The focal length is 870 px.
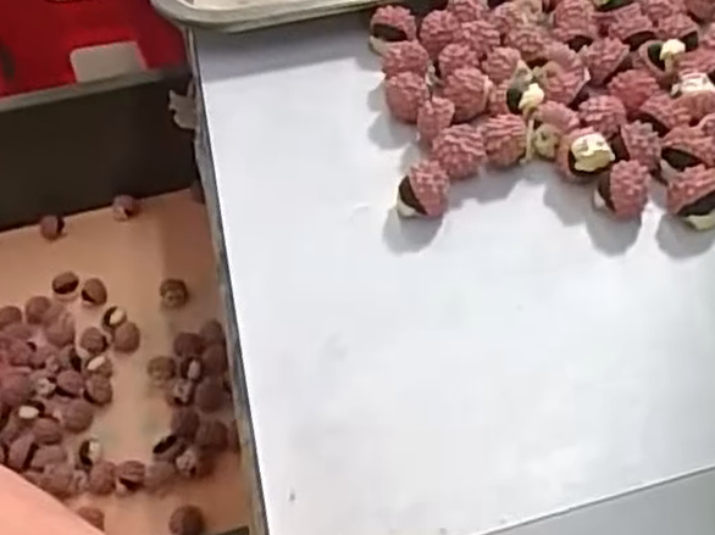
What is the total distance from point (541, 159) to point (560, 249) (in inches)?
1.77

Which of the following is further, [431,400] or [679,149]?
[679,149]

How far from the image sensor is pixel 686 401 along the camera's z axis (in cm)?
26.4

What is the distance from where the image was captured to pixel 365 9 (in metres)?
0.395

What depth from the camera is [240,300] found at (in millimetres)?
310

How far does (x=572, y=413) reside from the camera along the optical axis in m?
0.268

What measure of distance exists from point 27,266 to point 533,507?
63.6cm

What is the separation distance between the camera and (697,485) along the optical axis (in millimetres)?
249

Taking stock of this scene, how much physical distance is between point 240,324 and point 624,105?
170 millimetres

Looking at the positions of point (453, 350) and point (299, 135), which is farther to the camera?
point (299, 135)

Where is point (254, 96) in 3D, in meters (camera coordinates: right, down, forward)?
(-0.046, -0.077, 0.388)

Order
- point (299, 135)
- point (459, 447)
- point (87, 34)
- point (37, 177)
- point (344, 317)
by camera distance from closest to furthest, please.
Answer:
point (459, 447), point (344, 317), point (299, 135), point (37, 177), point (87, 34)

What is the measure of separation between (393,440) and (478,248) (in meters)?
0.083

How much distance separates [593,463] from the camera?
25.7 centimetres

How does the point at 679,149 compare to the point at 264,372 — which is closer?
the point at 264,372

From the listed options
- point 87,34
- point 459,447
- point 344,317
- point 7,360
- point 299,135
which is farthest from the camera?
point 87,34

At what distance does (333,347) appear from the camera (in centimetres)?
29.0

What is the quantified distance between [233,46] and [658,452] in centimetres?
26.8

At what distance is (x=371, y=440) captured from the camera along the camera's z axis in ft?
0.880

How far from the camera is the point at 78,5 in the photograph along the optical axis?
63.17 inches

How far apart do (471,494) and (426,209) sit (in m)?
0.108

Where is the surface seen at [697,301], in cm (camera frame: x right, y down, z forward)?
(11.5, 1.2, 28.7)

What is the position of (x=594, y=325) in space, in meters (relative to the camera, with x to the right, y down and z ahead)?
(0.079, 0.019, 0.286)
